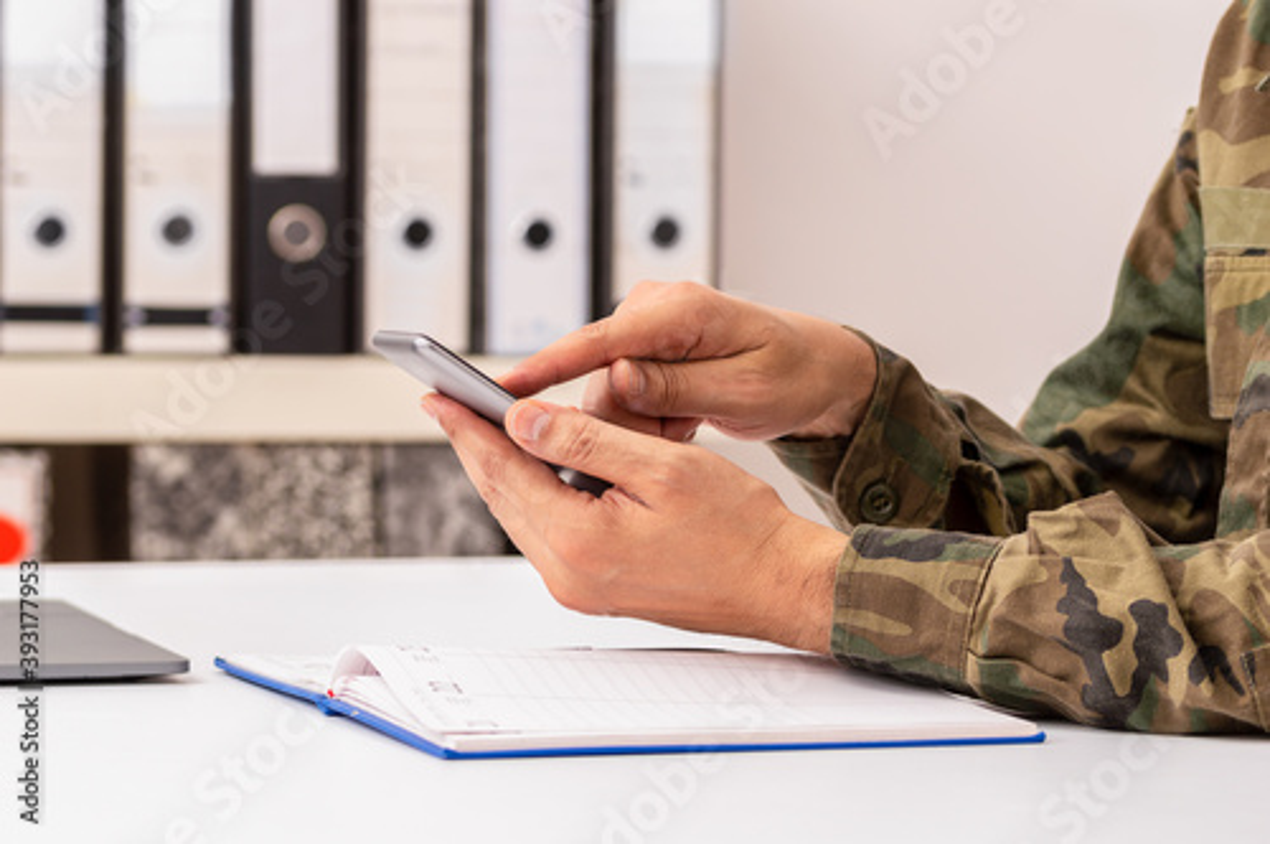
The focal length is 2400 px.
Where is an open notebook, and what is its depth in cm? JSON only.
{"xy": [621, 700], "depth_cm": 81.0}
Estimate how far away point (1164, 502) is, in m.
1.192
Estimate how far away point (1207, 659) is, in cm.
82.1
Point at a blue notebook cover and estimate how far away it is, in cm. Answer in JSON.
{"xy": [628, 743], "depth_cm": 75.8}
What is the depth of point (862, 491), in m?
1.085
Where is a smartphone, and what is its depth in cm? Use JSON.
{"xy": [463, 387], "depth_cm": 87.0}
